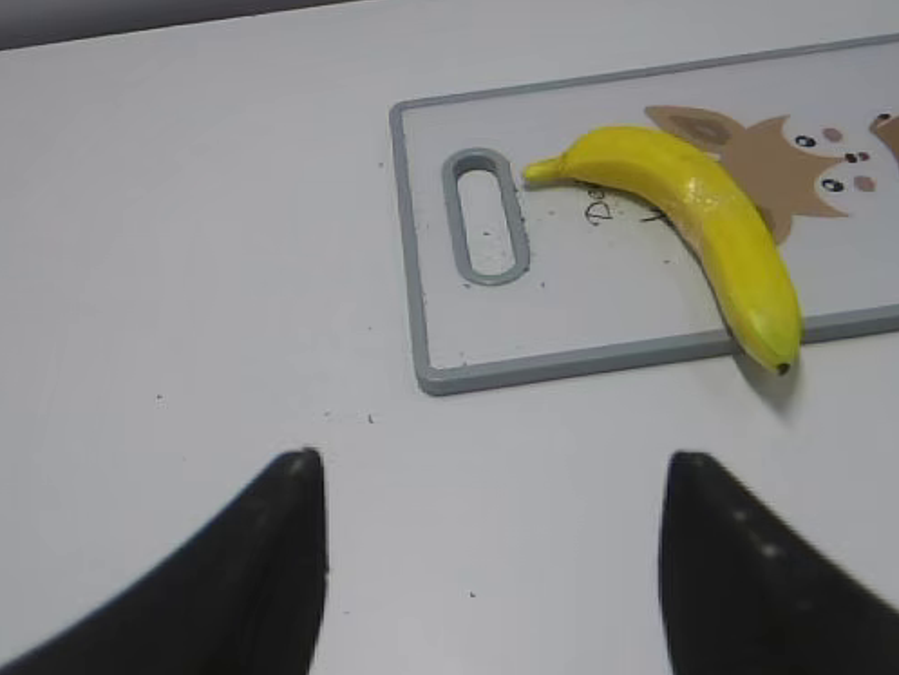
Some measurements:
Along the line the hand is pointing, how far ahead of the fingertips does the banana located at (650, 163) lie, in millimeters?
370 mm.
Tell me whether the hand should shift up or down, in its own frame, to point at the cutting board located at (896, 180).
Down.
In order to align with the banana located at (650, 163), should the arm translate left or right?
Right.
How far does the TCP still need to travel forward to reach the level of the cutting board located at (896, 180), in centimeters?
38.4 cm.
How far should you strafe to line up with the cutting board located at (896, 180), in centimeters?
22.7 cm right.
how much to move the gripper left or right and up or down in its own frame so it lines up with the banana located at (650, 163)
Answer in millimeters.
88 mm right, 36 mm down.
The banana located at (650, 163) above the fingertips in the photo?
Yes.
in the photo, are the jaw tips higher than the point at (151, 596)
Yes.
